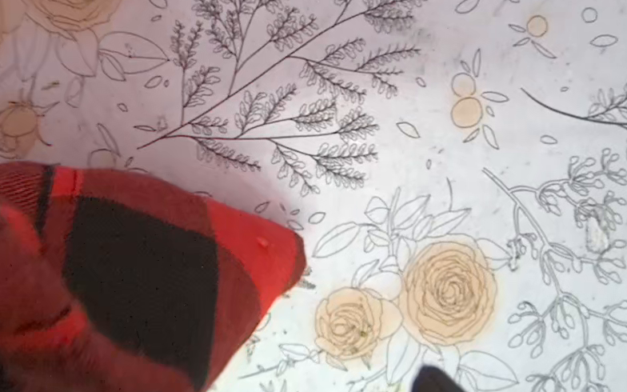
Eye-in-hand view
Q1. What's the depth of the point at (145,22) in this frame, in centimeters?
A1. 18.1 centimeters

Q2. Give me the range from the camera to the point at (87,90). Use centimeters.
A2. 17.8 centimeters

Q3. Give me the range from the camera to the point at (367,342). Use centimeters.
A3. 22.9 centimeters

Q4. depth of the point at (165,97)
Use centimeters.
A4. 18.8 centimeters

